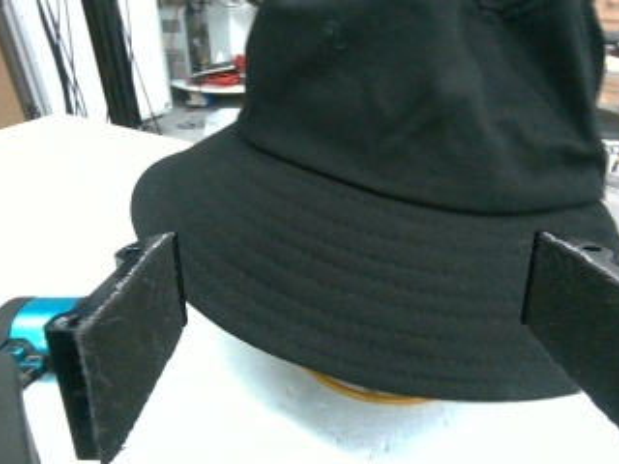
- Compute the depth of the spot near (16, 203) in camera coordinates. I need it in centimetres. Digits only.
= 45.9
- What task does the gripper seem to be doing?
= Reaching to grasp a hat
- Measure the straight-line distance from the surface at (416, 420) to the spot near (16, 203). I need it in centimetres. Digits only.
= 46.3
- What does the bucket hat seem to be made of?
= It seems to be made of woven fabric with stitching around the brim.
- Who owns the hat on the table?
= The photo doesn't show who owns the hat, so I can't tell.
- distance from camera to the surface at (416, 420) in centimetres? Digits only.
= 24.7
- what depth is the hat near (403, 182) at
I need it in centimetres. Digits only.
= 16.2
